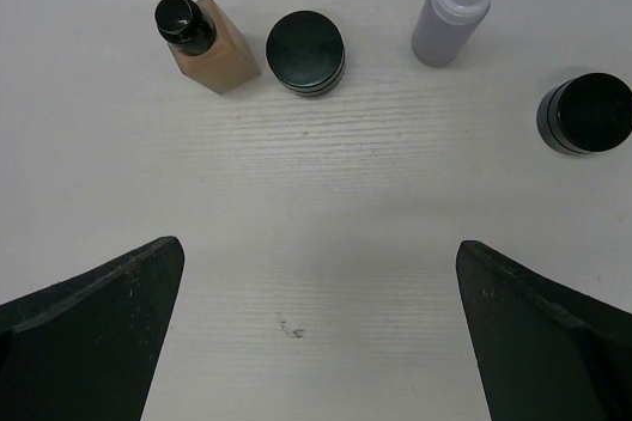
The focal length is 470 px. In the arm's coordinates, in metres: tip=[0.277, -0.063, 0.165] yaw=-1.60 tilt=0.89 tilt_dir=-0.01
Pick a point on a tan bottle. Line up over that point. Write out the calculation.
Tan bottle: at (216, 50)
Where the gripper would land: (334, 223)
Offset right in the picture ≈ -0.057 m
Offset up in the picture ≈ 0.090 m
Picture right, in the arm's axes = (cos(yaw), sin(yaw)) = (cos(-1.60), sin(-1.60)) = (-0.029, -1.000)
Picture up, in the arm's axes = (-sin(yaw), cos(yaw)) = (1.000, -0.029)
Move = offset right × picture right + offset up × picture up = -0.057 × (-0.029, -1.000) + 0.090 × (1.000, -0.029) = (0.092, 0.054) m
Target = tip + move = (0.277, -0.063) + (0.092, 0.054) = (0.369, -0.009) m
Length of the move = √(0.092² + 0.054²) = 0.107 m
Lined up to begin with (within 0.02 m)? 0.107 ≥ 0.02, so no
